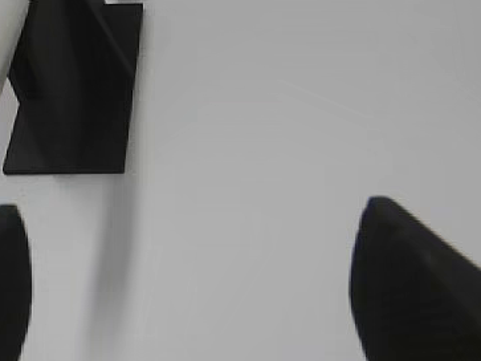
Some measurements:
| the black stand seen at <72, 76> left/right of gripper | left |
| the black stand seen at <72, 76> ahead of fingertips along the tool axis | 27.7 cm |
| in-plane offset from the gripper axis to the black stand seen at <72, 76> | left by 7.0 cm, down by 6.8 cm |
